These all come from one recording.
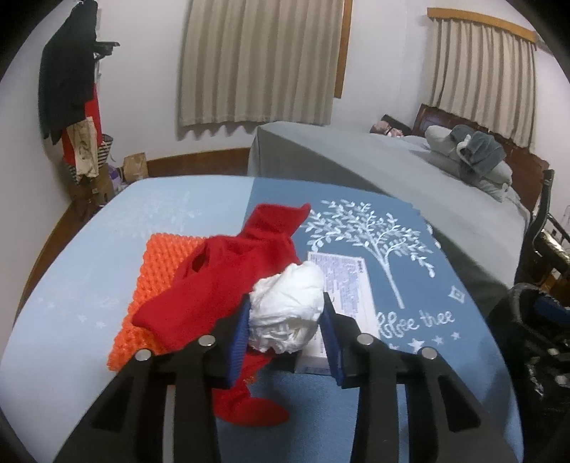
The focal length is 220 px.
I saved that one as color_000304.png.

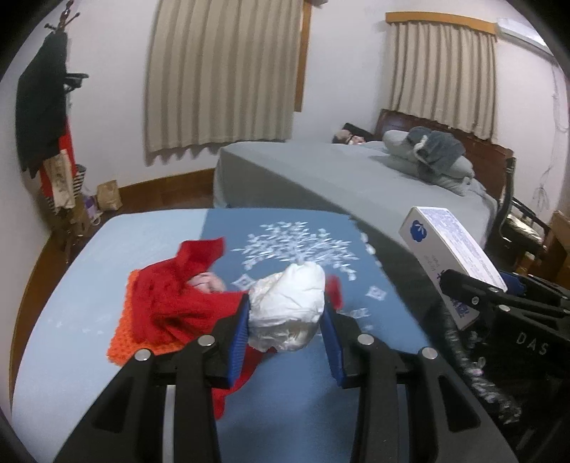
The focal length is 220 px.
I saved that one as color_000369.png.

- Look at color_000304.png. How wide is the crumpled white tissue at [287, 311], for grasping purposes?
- approx. 0.036 metres
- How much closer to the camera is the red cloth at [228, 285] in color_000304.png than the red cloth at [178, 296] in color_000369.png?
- 0.107 metres
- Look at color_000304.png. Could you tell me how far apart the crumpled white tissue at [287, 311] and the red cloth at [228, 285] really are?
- approx. 0.035 metres
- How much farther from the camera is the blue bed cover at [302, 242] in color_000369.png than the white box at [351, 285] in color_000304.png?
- 0.227 metres
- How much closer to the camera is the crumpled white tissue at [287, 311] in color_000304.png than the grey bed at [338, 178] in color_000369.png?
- 0.861 metres
